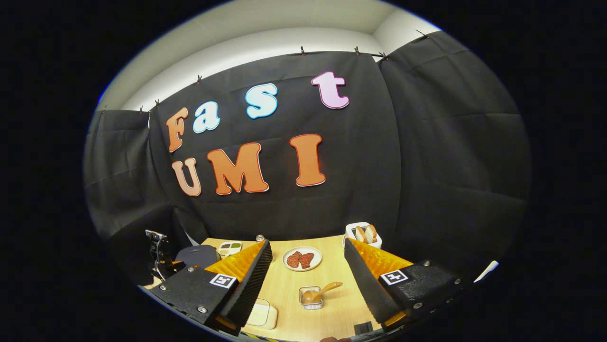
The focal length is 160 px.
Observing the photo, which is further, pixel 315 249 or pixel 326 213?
pixel 326 213

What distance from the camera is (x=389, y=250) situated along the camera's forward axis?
84.4 centimetres

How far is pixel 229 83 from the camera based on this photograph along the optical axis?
686 mm

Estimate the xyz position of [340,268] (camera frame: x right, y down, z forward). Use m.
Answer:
(0.150, 0.454, 0.513)

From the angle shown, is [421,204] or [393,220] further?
[393,220]

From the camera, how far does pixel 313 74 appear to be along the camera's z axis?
678 millimetres

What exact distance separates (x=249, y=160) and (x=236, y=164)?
0.086 meters

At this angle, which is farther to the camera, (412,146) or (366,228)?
(412,146)

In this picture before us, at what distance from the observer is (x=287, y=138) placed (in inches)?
29.52

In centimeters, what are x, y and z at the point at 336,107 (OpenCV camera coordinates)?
(16.7, -39.6, 71.6)

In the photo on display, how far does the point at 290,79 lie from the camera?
68.4cm

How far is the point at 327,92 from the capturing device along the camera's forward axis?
2.299ft

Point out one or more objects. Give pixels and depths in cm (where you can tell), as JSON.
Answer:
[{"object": "white lidded box", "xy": [263, 314]}, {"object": "clear chopstick holder", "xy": [311, 298]}, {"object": "small sauce dish", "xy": [229, 247], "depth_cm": 74.3}, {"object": "cooker", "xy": [197, 255], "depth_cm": 43.7}]

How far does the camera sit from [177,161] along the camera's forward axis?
791 mm

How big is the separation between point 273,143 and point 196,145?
525 mm

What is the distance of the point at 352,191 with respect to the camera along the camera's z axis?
0.793m

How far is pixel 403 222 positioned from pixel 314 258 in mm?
587

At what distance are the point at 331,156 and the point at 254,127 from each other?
0.442 m
